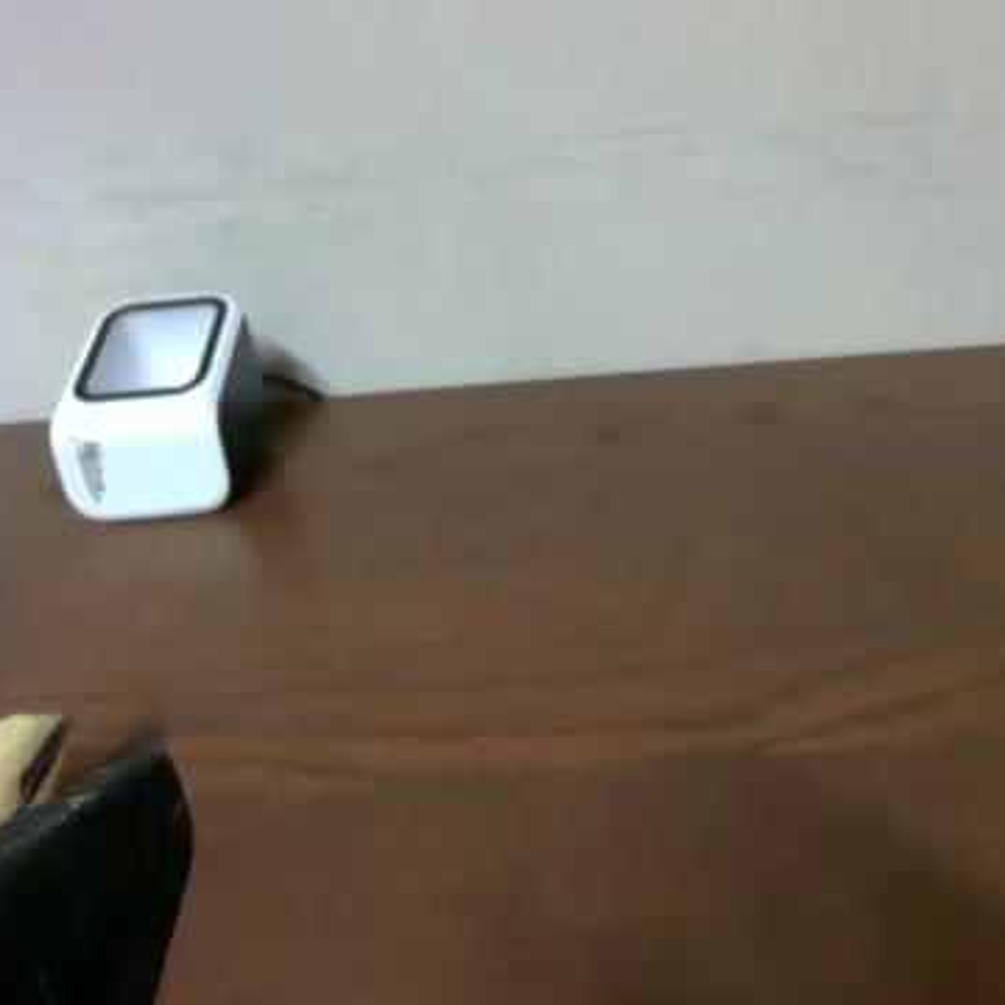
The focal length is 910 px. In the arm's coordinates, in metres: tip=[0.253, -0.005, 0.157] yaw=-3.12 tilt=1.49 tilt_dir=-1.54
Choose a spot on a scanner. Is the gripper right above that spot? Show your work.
Scanner: at (154, 411)
Where the gripper would land: below the picture
Gap right in the picture ≈ -0.251 m
Gap up in the picture ≈ 0.351 m
Picture right, in the arm's axes = (cos(yaw), sin(yaw)) = (cos(-3.12), sin(-3.12)) = (-1.000, -0.022)
Picture up, in the arm's axes = (-sin(yaw), cos(yaw)) = (0.022, -1.000)
Move = gap right × picture right + gap up × picture up = -0.251 × (-1.000, -0.022) + 0.351 × (0.022, -1.000) = (0.259, -0.345) m
New position = tip + move = (0.253, -0.005) + (0.259, -0.345) = (0.512, -0.350) m
Distance to move = √(0.259² + (-0.345)²) = 0.431 m
Lined up (within 0.02 m)? 0.431 ≥ 0.02, so no
